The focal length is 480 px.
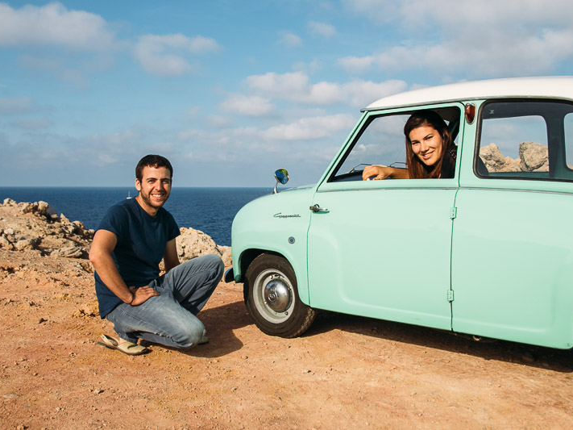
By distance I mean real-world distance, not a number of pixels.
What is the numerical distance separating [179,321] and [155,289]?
471 millimetres

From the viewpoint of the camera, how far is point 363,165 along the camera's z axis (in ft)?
14.7

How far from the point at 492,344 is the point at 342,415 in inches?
79.0

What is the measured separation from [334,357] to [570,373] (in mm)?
1849

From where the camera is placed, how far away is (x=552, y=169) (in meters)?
3.82

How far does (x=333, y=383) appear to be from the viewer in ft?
12.3

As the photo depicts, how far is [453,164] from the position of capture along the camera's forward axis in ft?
12.9

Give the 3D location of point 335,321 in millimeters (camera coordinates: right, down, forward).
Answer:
(540, 1171, 5336)

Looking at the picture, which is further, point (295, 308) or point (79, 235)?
point (79, 235)

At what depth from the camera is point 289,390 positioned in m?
3.63

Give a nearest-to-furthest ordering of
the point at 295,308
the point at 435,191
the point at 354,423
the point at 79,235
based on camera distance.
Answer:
1. the point at 354,423
2. the point at 435,191
3. the point at 295,308
4. the point at 79,235

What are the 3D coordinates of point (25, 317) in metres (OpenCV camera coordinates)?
(-2.91, 1.14, 5.31)

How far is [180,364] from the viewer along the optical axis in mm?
4154

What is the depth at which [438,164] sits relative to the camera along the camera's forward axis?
4.02 metres

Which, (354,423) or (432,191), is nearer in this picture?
(354,423)

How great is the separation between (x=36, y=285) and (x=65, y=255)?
3.50 meters

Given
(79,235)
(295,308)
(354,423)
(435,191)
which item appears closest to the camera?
(354,423)

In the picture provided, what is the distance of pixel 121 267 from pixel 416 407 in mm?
2751

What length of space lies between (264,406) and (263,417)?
159 mm

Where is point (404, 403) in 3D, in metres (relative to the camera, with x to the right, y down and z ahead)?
(0.82, 1.31, 3.39)

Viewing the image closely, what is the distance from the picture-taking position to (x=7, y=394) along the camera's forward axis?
11.5 feet

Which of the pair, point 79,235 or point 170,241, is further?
point 79,235

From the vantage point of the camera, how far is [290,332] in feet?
15.4
